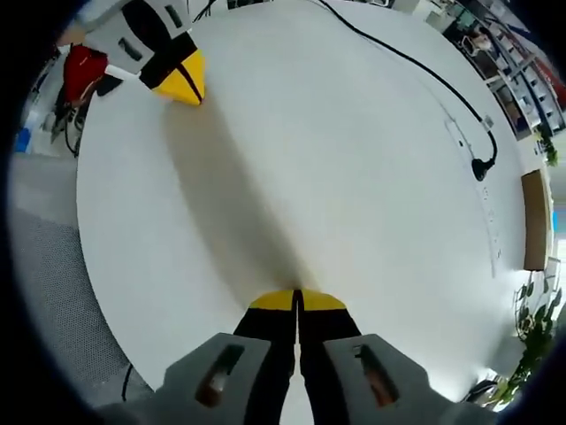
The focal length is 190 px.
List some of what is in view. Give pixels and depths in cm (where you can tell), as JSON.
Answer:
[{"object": "plug", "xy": [481, 166]}, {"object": "cable", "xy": [419, 64]}, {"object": "table", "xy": [336, 159], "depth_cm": 16.8}]

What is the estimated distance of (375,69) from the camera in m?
0.20

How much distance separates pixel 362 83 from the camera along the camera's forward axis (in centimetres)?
19.0

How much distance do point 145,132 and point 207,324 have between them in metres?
0.23

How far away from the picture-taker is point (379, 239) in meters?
0.16

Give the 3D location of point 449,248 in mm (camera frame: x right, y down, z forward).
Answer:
(193, 50, 163)

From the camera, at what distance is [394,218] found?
0.536 ft

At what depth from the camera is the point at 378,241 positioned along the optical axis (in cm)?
15.9

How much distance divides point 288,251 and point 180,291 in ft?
0.36

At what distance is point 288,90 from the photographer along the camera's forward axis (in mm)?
179

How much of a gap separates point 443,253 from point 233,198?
0.778ft

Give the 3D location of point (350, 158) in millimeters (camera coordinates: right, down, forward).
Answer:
(57, -48, 170)

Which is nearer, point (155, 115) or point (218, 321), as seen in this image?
point (218, 321)

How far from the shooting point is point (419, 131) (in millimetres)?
185

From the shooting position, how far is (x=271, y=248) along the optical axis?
0.15m

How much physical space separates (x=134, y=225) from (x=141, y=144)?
96 millimetres

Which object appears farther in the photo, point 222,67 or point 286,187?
point 222,67
